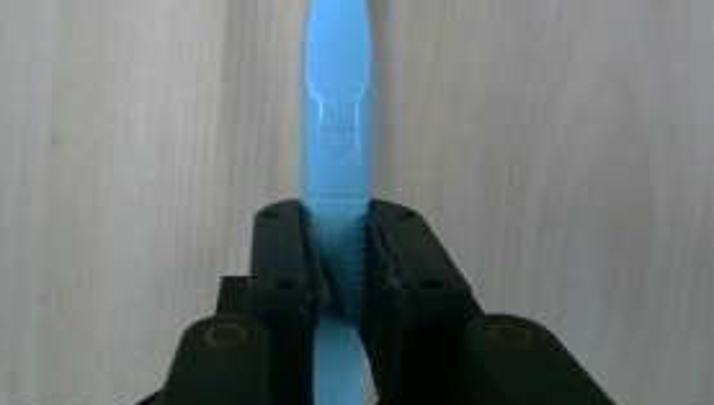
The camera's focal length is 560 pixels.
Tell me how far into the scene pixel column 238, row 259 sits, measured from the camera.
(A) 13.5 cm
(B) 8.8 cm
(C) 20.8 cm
A
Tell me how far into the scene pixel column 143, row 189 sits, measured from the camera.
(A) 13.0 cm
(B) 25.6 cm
A
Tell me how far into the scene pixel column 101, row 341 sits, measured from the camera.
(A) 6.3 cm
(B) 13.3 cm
B
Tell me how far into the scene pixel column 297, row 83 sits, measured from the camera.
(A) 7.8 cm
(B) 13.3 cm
B
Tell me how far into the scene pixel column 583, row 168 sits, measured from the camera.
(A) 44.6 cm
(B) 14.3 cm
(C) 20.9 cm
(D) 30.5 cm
B
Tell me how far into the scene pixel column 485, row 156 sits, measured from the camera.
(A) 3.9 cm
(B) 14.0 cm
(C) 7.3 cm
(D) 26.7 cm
B
